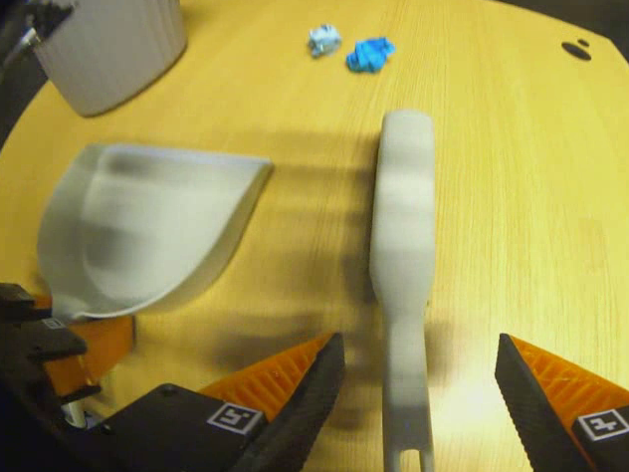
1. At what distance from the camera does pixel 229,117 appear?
28.7 centimetres.
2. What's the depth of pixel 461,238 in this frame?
21.2 centimetres.
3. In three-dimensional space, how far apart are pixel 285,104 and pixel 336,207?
13.7 centimetres.
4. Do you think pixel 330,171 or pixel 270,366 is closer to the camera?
Pixel 270,366.
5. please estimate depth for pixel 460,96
26.4 centimetres.
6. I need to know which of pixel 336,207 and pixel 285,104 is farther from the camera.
Pixel 285,104.
